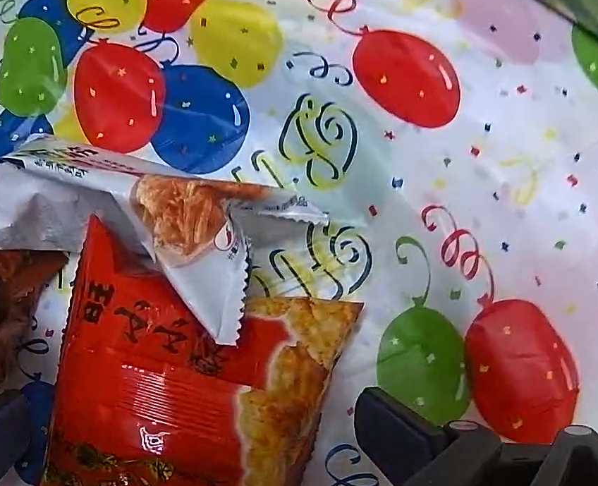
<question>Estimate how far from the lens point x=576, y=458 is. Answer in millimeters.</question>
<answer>82mm</answer>
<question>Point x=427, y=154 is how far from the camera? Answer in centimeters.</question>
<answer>18.8cm</answer>
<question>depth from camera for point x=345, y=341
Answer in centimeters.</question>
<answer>16.8cm</answer>
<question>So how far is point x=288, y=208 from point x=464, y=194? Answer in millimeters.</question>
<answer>65mm</answer>
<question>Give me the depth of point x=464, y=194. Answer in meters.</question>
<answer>0.183m</answer>
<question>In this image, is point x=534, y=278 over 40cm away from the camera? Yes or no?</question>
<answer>no</answer>
